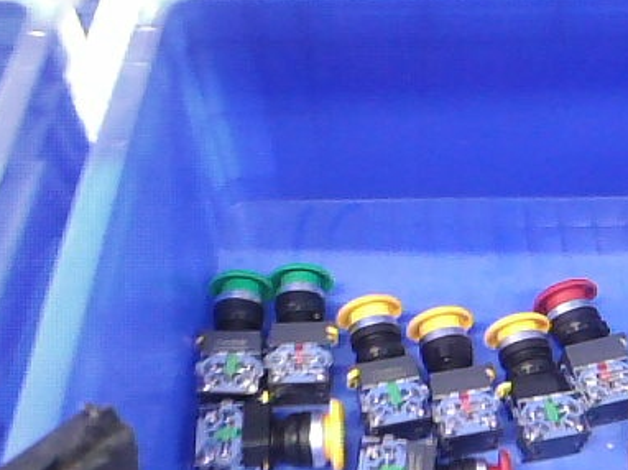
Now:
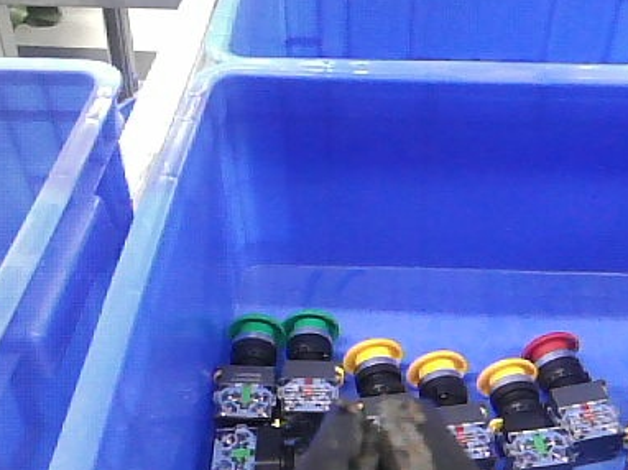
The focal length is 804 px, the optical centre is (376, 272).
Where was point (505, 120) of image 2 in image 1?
[514, 36]
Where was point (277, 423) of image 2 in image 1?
[265, 395]
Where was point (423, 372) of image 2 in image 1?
[424, 329]
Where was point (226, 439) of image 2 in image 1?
[209, 418]
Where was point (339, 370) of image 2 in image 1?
[332, 330]
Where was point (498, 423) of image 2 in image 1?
[507, 387]
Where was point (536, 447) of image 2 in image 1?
[548, 415]
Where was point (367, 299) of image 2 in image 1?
[363, 238]
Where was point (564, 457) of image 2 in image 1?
[578, 425]
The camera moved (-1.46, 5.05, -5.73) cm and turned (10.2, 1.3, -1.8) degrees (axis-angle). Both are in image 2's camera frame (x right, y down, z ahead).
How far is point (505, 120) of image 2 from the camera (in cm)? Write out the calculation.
In image 1: (514, 36)
Lens distortion: small
With the camera's turn undone = (514, 36) rotated by (-10.2, -1.3, 1.8) degrees = (496, 190)
Disparity in y = 190 - 120 = 70 px
Pixels from centre = 190 - 272 = -82 px
Depth = (focal length · move down - pixels from centre · move ahead) / disparity = (804 · 5.05 - (-82) · (-5.73)) / 70 = (4060.2 - 469.86) / 70 = 3590.34 / 70 = 51.3 cm
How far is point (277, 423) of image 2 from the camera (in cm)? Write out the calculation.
In image 1: (265, 395)
Lens distortion: small
With the camera's turn undone = (265, 395) rotated by (-10.2, -1.3, 1.8) degrees = (235, 544)
Disparity in y = 544 - 423 = 121 px
Pixels from centre = 544 - 272 = 272 px
Depth = (focal length · move down - pixels from centre · move ahead) / disparity = (804 · 5.05 - 272 · (-5.73)) / 121 = (4060.2 - (-1558.56)) / 121 = 5618.76 / 121 = 46.4 cm
